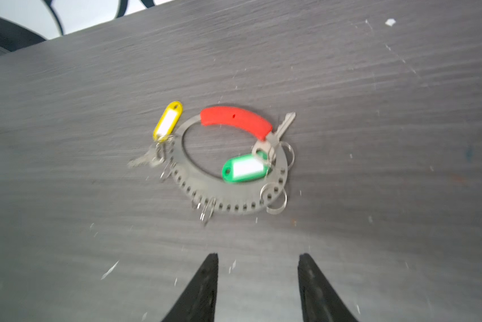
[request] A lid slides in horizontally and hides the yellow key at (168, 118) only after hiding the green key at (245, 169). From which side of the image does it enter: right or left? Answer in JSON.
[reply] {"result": "right"}
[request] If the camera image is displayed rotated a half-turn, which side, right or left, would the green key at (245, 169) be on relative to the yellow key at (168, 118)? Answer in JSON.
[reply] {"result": "left"}
